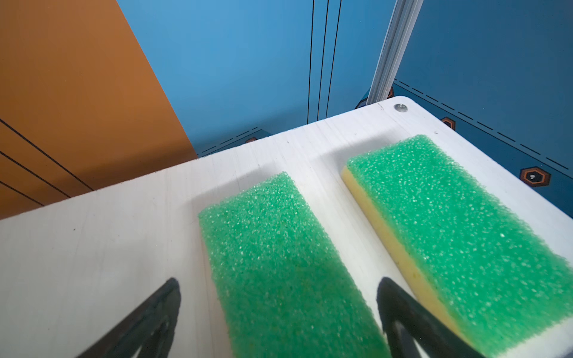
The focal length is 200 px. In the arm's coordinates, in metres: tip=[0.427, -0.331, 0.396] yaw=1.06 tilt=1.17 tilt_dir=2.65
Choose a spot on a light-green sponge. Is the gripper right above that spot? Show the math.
Light-green sponge: pixel (279, 248)
Spot straight below the gripper: (278, 296)
Error right in the image ≈ 0.001 m
Error up in the image ≈ 0.022 m
Image right, in the arm's axes = (cos(yaw), sin(yaw)) = (cos(1.06), sin(1.06)) = (0.489, 0.872)
Image up, in the arm's axes = (-sin(yaw), cos(yaw)) = (-0.872, 0.489)
Move = error right × image right + error up × image up = 0.001 × (0.489, 0.872) + 0.022 × (-0.872, 0.489) = (-0.019, 0.012) m
New position = tip + move = (0.427, -0.331) + (-0.019, 0.012) = (0.408, -0.319) m
Distance to move = √((-0.019)² + 0.012²) = 0.022 m
Lined up (within 0.02 m)? 0.022 ≥ 0.02, so no
